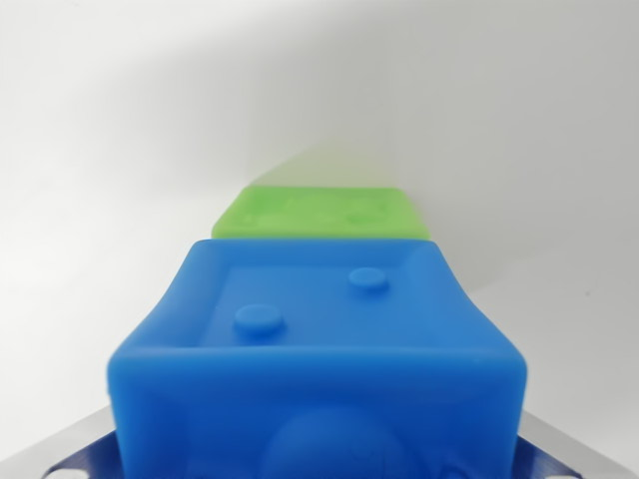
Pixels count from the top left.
The scene depth at the spot at 535,296 is 18.5 centimetres.
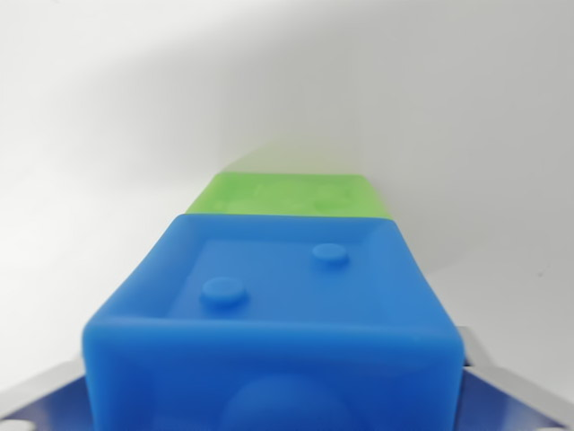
The scene depth at the spot at 229,238 is 9.8 centimetres.
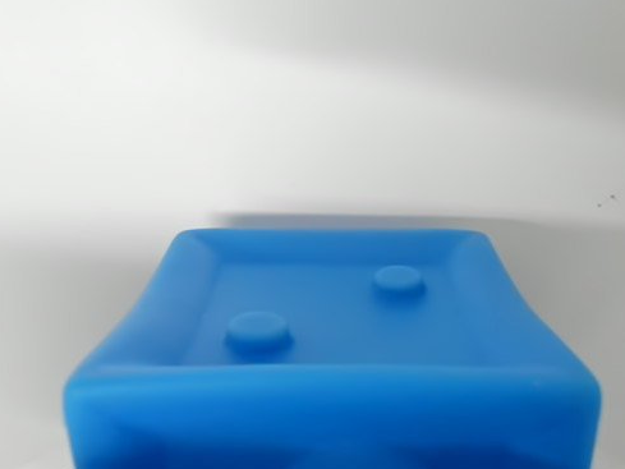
The scene depth at the spot at 231,105 is 11.6 centimetres.
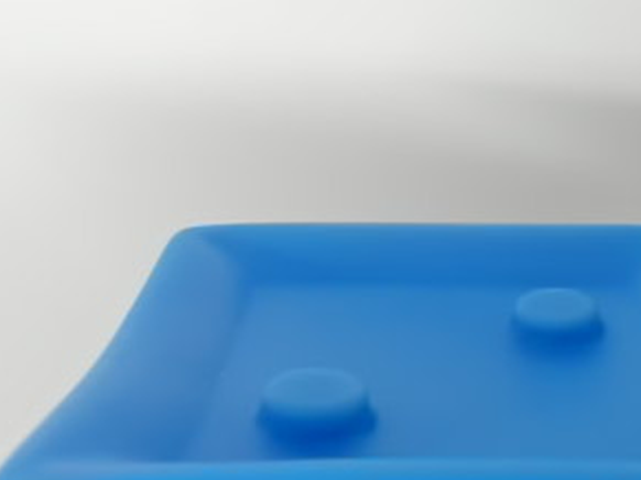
The scene depth at the spot at 285,62 is 17.9 centimetres.
